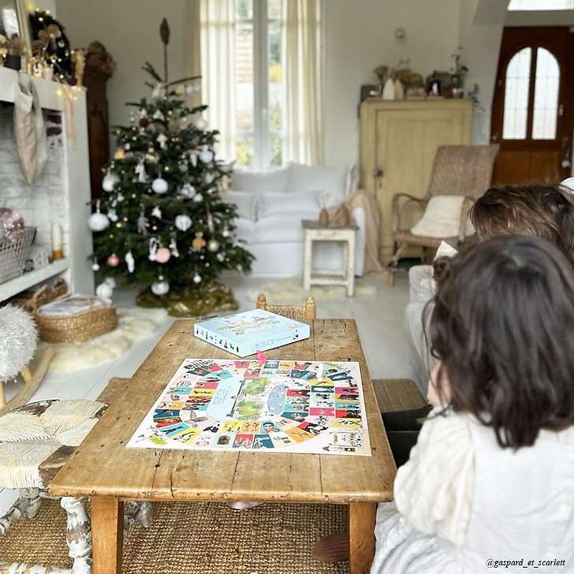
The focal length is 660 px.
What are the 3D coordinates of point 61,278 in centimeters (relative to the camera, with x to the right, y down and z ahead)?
(-141, -5, 414)

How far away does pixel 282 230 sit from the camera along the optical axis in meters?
5.62

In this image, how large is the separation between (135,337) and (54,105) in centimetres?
145

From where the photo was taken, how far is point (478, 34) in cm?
601

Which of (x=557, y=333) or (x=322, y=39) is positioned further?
(x=322, y=39)

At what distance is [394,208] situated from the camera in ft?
18.6

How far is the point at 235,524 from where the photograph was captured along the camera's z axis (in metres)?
1.93

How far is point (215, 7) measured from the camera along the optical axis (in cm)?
655

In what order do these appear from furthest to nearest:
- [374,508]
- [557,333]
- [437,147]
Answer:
[437,147]
[374,508]
[557,333]

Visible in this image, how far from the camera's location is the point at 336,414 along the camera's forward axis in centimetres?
146

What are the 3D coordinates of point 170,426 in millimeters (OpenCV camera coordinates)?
(-248, 299, 1416)

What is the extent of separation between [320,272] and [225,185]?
1.46m

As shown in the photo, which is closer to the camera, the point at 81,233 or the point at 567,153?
the point at 81,233

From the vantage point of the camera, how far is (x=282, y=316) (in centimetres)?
223

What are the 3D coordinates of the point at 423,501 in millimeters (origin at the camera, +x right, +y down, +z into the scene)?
(212, 336, 1036)

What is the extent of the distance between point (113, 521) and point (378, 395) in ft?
5.48

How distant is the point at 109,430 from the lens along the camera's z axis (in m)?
1.42

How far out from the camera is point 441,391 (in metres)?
1.04

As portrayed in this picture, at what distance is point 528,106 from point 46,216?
15.3 ft

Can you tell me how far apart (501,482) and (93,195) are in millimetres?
5505

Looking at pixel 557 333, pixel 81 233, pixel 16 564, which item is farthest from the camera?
pixel 81 233

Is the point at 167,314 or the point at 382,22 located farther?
the point at 382,22

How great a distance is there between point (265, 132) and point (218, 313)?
9.94 ft
